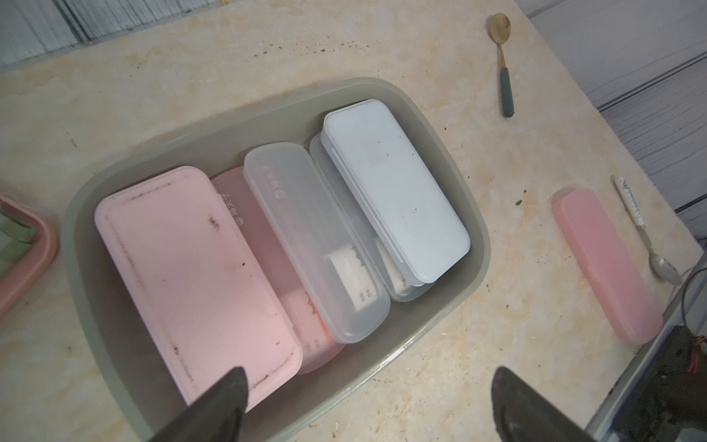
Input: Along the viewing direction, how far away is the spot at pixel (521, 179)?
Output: Around 14.9 in.
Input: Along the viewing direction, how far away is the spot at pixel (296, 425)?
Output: Around 7.7 in.
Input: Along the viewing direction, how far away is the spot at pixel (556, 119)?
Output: Around 16.6 in.
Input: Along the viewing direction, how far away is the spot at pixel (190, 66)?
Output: Around 12.0 in.
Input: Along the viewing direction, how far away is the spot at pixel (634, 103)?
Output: Around 17.9 in.
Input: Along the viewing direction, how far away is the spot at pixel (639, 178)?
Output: Around 17.2 in.
